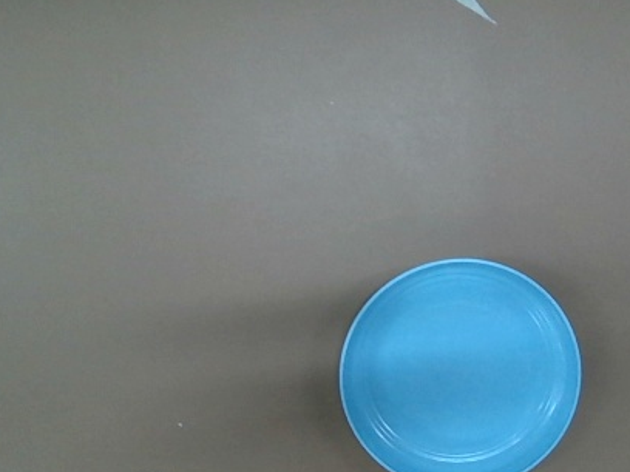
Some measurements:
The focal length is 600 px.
### Need depth of the point at x=149, y=424 from the camera.
roughly 0.527 m

### The point at x=318, y=104 is how far from the camera?
roughly 0.495 m

### Depth estimate for the point at x=196, y=428, please.
roughly 0.522 m

